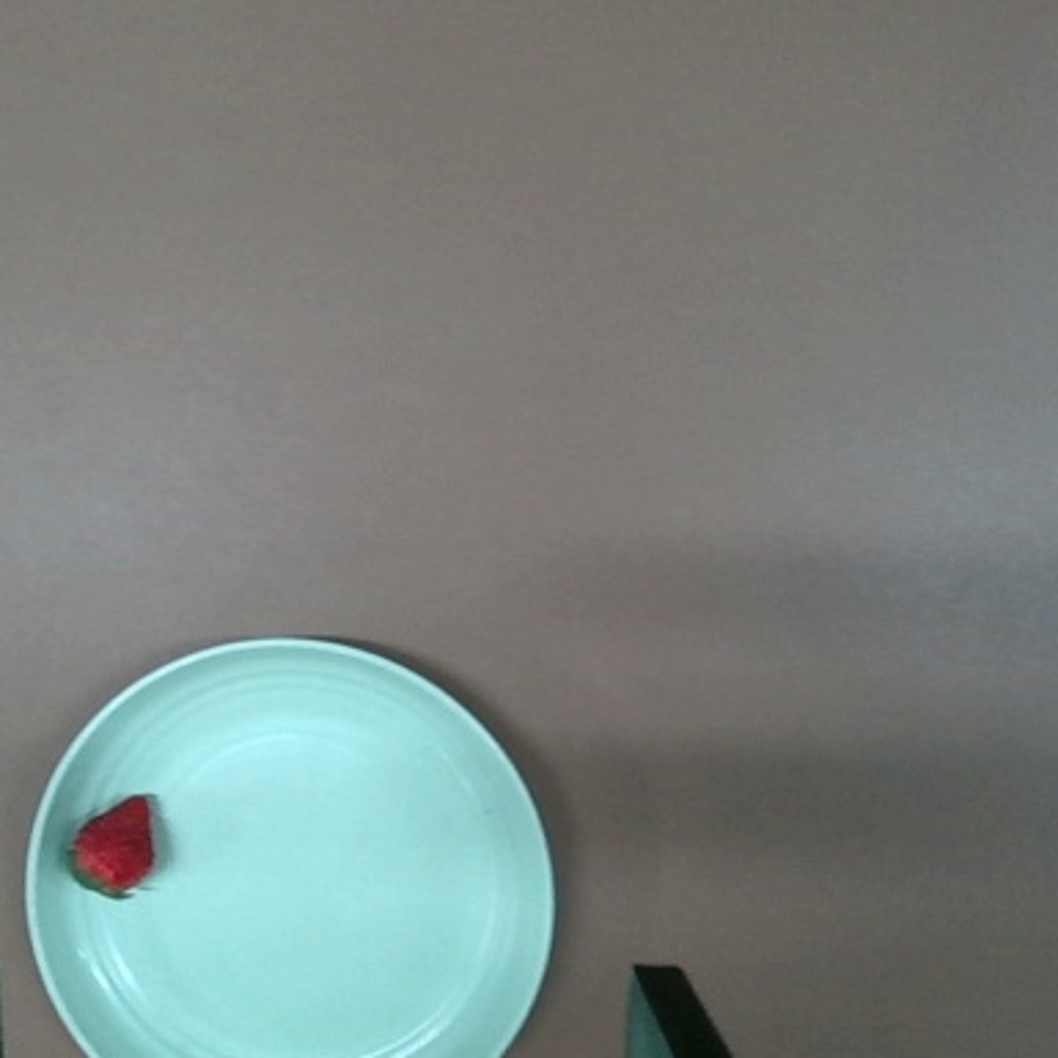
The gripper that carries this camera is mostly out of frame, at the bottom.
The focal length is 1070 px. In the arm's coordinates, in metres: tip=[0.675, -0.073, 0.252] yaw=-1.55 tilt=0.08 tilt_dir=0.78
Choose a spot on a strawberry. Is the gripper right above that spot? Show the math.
Strawberry: pixel (114, 845)
Where the gripper would land: (393, 762)
Offset right in the image: about -0.105 m
Offset up in the image: about -0.027 m
Image right, in the arm's axes = (cos(yaw), sin(yaw)) = (cos(-1.55), sin(-1.55)) = (0.021, -1.000)
Image up, in the arm's axes = (-sin(yaw), cos(yaw)) = (1.000, 0.021)
Move = offset right * image right + offset up * image up = -0.105 * (0.021, -1.000) + (-0.027) * (1.000, 0.021) = (-0.029, 0.104) m
Target = tip + move = (0.675, -0.073) + (-0.029, 0.104) = (0.646, 0.031) m
Distance to move = sqrt((-0.029)^2 + 0.104^2) = 0.108 m
Lined up (within 0.02 m)? 0.108 >= 0.02, so no
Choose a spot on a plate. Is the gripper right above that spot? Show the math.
Plate: pixel (322, 968)
Where the gripper would land: (393, 762)
Offset right in the image: about -0.031 m
Offset up in the image: about -0.082 m
Image right, in the arm's axes = (cos(yaw), sin(yaw)) = (cos(-1.55), sin(-1.55)) = (0.021, -1.000)
Image up, in the arm's axes = (-sin(yaw), cos(yaw)) = (1.000, 0.021)
Move = offset right * image right + offset up * image up = -0.031 * (0.021, -1.000) + (-0.082) * (1.000, 0.021) = (-0.083, 0.029) m
Target = tip + move = (0.675, -0.073) + (-0.083, 0.029) = (0.592, -0.044) m
Distance to move = sqrt((-0.083)^2 + 0.029^2) = 0.088 m
Lined up (within 0.02 m)? 0.088 >= 0.02, so no
